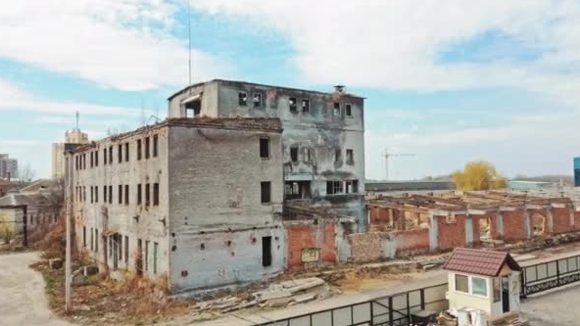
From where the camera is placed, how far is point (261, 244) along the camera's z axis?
82.6ft

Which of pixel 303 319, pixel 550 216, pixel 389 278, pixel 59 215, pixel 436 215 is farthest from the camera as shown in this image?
pixel 59 215

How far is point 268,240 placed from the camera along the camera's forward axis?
25.7m

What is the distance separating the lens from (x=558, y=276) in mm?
23537

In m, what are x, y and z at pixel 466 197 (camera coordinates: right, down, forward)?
(15.87, 3.08, 42.58)

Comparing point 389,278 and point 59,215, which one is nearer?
point 389,278

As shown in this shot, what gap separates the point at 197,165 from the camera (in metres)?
23.5

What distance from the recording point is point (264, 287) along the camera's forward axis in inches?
945

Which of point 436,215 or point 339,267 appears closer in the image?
point 339,267

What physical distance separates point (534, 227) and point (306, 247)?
26897 mm

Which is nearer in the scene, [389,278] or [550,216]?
[389,278]

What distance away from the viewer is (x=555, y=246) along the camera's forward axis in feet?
123

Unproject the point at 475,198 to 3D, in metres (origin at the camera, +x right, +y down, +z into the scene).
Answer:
(16.47, 3.13, 42.08)

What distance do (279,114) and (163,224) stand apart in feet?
46.6

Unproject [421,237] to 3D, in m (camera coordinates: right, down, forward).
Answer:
(8.85, 5.00, 31.85)

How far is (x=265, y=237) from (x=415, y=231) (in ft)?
37.6

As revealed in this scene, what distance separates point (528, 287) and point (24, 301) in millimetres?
25301

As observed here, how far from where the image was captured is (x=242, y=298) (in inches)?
879

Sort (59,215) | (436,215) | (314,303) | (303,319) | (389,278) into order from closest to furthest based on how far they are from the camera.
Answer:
1. (303,319)
2. (314,303)
3. (389,278)
4. (436,215)
5. (59,215)

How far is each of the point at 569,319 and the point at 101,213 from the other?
2810cm

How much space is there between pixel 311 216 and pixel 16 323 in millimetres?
15418

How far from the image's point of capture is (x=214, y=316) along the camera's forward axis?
2034 centimetres

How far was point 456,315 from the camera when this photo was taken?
16803mm
